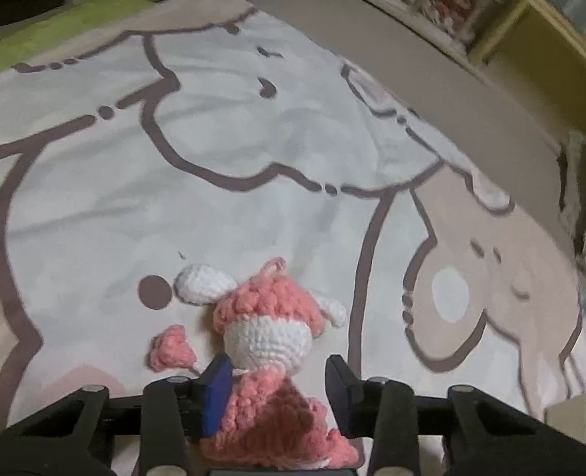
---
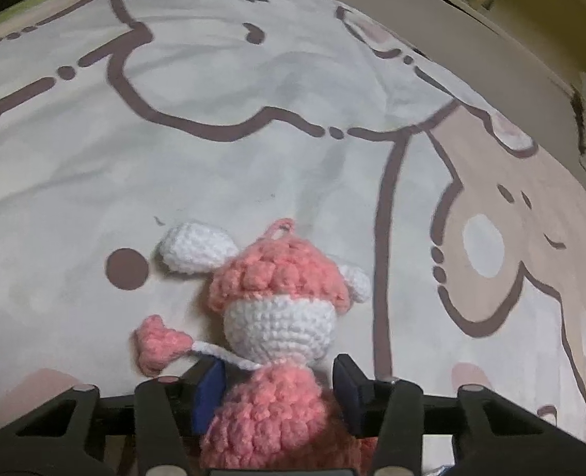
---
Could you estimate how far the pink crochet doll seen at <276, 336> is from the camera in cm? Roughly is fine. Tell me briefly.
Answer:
Depth: 13cm.
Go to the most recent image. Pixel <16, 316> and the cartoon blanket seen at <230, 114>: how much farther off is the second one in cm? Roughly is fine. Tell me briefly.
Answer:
About 11cm further away.
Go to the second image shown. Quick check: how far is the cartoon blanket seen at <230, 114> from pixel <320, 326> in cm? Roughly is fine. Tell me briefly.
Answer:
15cm
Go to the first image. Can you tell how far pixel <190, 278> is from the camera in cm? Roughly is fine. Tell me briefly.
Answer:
That's 21cm.
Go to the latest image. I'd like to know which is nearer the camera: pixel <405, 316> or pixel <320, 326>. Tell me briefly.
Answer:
pixel <320, 326>
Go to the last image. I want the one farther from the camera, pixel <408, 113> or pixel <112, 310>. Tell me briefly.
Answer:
It would be pixel <408, 113>.
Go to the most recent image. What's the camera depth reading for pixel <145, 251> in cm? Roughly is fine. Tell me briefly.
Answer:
16cm from the camera.
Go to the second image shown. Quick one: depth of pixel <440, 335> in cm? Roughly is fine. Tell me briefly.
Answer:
It's about 21cm away.
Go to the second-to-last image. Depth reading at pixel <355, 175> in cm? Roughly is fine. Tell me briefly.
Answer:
Its depth is about 35cm.
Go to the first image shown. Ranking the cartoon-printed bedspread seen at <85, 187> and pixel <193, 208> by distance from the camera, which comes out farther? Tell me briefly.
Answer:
It would be pixel <193, 208>.
